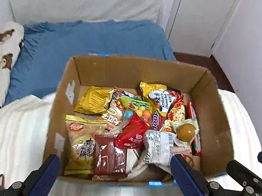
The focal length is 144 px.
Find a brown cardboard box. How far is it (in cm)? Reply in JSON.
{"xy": [216, 119], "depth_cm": 25.9}
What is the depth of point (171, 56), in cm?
94.1
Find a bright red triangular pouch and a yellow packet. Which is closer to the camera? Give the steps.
Bright red triangular pouch: pixel (132, 134), depth ≈ 24.6 cm
Yellow packet: pixel (94, 100), depth ≈ 31.7 cm
Compare the depths: 24.6 < 31.7
Closer to the camera: bright red triangular pouch
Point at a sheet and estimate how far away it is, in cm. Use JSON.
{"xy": [90, 42], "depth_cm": 100.6}
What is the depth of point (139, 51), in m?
0.95
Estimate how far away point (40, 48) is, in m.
0.96
